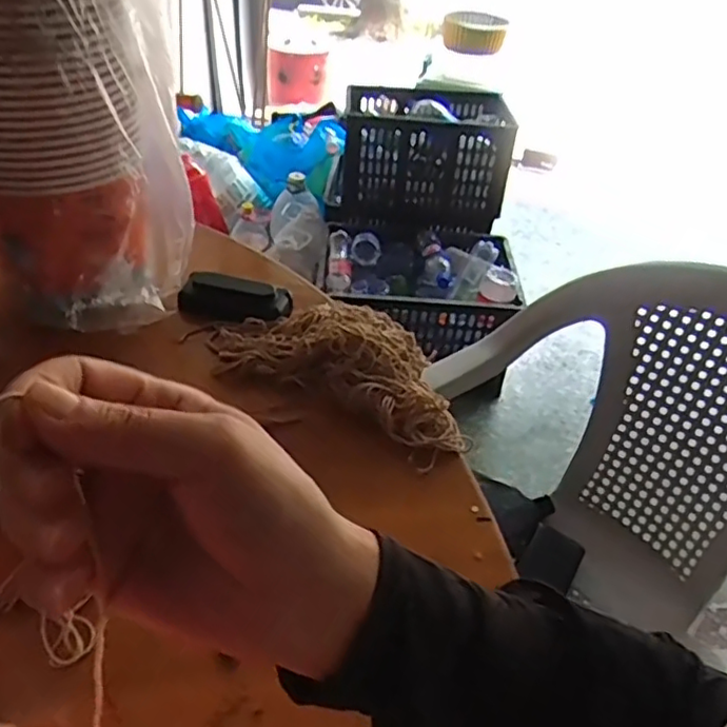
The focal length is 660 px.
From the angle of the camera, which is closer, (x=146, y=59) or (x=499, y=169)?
(x=146, y=59)

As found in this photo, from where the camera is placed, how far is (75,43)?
46.8 centimetres

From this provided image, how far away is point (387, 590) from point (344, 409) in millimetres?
315

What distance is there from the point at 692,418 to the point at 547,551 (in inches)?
9.99

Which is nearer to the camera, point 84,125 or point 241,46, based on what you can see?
point 84,125

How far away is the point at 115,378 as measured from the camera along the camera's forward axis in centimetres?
21.4

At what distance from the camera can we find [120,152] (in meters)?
0.529

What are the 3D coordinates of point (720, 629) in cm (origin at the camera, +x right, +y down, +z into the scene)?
(67.4, 50.3, 124.1)

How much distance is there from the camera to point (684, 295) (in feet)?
2.571

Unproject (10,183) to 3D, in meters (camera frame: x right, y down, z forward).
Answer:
(-0.278, -0.141, 0.516)

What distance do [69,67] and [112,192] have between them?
10.3cm

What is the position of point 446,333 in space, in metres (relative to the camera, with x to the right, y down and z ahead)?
(0.200, -0.072, 1.587)

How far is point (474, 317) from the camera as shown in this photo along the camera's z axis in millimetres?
1553

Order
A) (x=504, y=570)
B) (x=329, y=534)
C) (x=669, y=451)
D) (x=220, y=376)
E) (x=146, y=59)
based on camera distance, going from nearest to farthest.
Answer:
(x=329, y=534) → (x=504, y=570) → (x=146, y=59) → (x=220, y=376) → (x=669, y=451)

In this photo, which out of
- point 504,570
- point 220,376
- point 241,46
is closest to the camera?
point 504,570

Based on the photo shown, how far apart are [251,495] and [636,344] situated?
2.445 feet

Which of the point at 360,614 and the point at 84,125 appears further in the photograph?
the point at 84,125

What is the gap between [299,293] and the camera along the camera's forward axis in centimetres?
67.4

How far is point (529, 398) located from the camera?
1.720m

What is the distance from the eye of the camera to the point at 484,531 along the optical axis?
18.55 inches

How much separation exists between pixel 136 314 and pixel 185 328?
5.8 cm

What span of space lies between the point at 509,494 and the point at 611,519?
0.146 meters

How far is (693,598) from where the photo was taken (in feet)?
2.699
